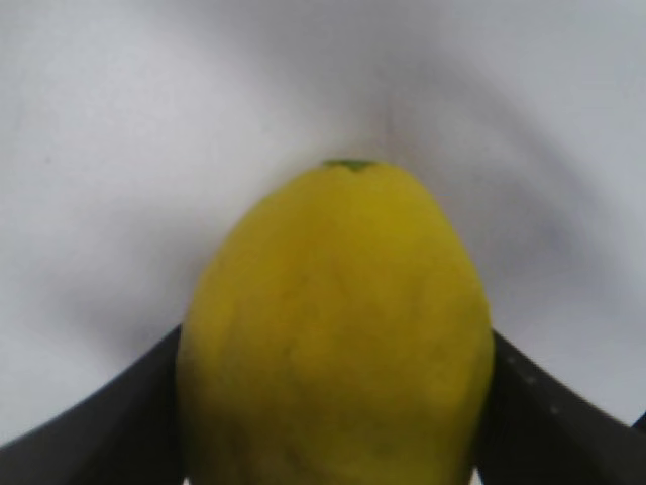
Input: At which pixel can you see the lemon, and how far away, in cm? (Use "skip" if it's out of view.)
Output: x=339, y=332, 8.0 cm
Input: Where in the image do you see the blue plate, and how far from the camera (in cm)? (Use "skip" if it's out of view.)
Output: skip
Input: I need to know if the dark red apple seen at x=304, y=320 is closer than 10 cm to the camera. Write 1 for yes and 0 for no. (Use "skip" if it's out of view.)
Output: skip
